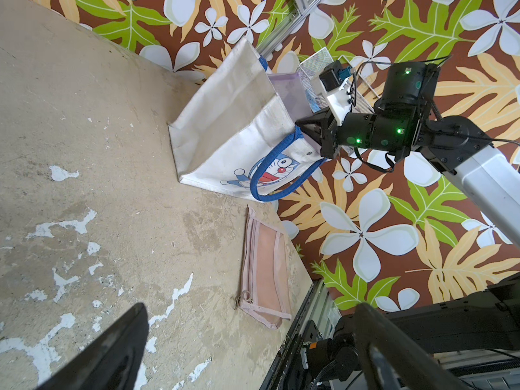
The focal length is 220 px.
Given the fingertips' 20 cm straight-line range, does the pink pouch lie out of range? Reply YES or NO.
Answer: YES
From the camera's view, is my hand to the right of the canvas bag at (234, 121)? Reply YES or NO.
Answer: YES
Which way does the canvas bag at (234, 121) have to go in the picture to reach the pink pouch? Up or down?
Answer: down
